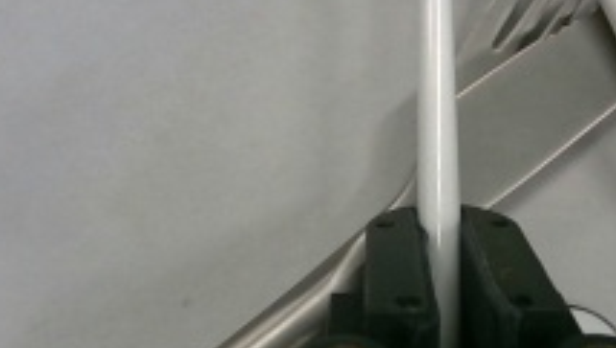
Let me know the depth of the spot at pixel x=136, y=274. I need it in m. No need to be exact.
0.12 m
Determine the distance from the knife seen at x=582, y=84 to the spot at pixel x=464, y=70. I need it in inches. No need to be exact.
1 in
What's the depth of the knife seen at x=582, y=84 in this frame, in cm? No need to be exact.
12 cm
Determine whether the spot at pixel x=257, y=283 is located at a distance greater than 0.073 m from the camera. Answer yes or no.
Yes
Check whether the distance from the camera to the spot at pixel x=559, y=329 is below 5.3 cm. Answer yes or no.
No
